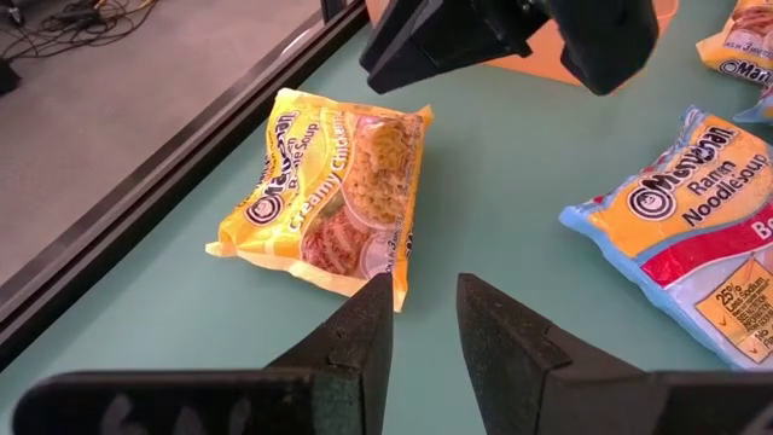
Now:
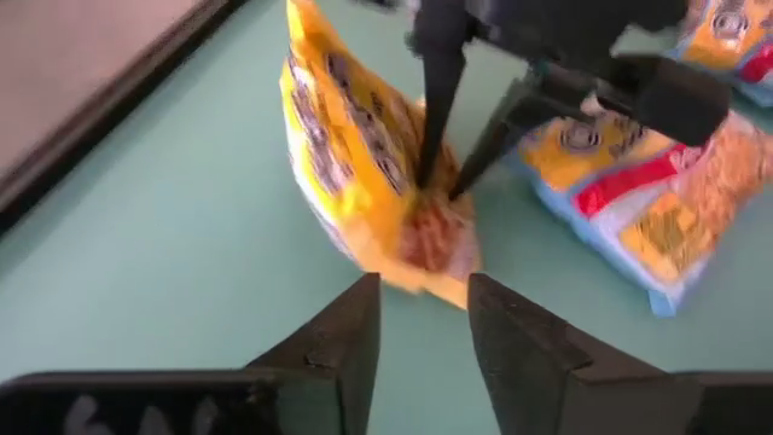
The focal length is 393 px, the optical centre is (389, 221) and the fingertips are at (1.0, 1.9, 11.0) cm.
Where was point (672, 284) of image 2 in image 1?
[758, 361]
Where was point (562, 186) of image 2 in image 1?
[632, 250]
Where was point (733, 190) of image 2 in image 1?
out of view
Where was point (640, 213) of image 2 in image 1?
[722, 284]
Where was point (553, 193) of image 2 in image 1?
[622, 256]
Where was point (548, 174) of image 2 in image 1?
[616, 237]
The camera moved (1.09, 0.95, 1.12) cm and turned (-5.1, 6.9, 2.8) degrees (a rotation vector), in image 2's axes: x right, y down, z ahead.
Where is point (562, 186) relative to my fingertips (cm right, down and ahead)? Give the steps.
In image 1: (632, 250)
Lens distortion: small
With the camera's turn undone = (632, 250) rotated by (5.1, -6.9, -2.8) degrees = (571, 204)
Shift in y = 204 - 186 = 18 px
Pixels from centre = 204 - 221 = -17 px
Depth = (focal length * move down - pixels from centre * move ahead) / shift = (393 * 0.95 - (-17) * 1.12) / 18 = (373.35 - (-19.04)) / 18 = 392.39 / 18 = 21.8 cm
Right of the camera = (x - centre x) * depth / focal length = (562 - 389) * 21.8 / 393 = 9.6 cm
Down from the camera = (y - centre y) * depth / focal length = (186 - 221) * 21.8 / 393 = -1.9 cm
From the fingertips = (right, down, depth) - fingertips = (9.6, -1.9, 21.8) - (1.0, 1.9, 11.0) = (8.6, -3.8, 10.8) cm
Between the fingers? no
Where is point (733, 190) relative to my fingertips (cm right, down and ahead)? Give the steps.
In image 1: out of view, so can't triangulate
Depth ≈ 21.0 cm
Right of the camera ≈ 18.6 cm
Down from the camera ≈ -1.7 cm
From the fingertips = (right, down, depth) - fingertips = (18.6, -1.7, 21.0) - (1.0, 1.9, 11.0) = (17.6, -3.6, 10.0) cm
Between the fingers? no
